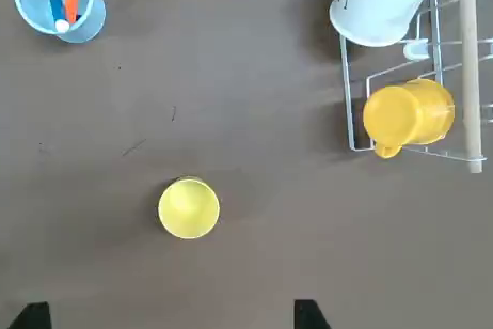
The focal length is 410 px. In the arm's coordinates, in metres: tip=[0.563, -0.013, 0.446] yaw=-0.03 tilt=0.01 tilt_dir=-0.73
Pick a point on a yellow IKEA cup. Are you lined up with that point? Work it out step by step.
Yellow IKEA cup: pixel (412, 112)
Spot straight below the gripper: (190, 158)
Error right in the image ≈ 0.230 m
Error up in the image ≈ 0.066 m
Image right, in the arm's axes = (cos(yaw), sin(yaw)) = (cos(-0.03), sin(-0.03)) = (1.000, -0.030)
Image up, in the arm's axes = (-sin(yaw), cos(yaw)) = (0.030, 1.000)
Move = error right × image right + error up × image up = 0.230 × (1.000, -0.030) + 0.066 × (0.030, 1.000) = (0.232, 0.059) m
Goal = tip + move = (0.563, -0.013) + (0.232, 0.059) = (0.795, 0.046) m
Length of the move = √(0.232² + 0.059²) = 0.239 m
Lined up (within 0.02 m)? 0.239 ≥ 0.02, so no
